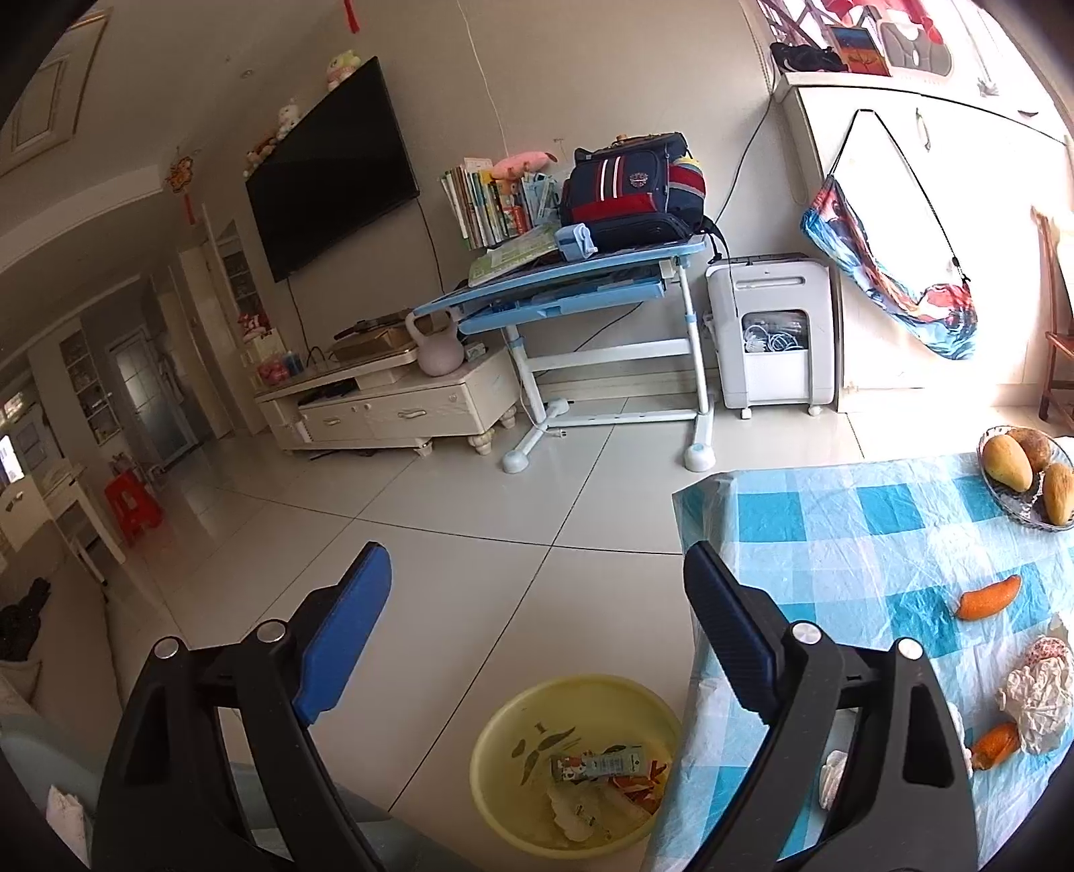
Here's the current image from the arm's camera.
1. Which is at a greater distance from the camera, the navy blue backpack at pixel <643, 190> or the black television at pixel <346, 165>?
the black television
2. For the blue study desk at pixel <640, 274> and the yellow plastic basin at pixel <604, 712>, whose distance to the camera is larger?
the blue study desk
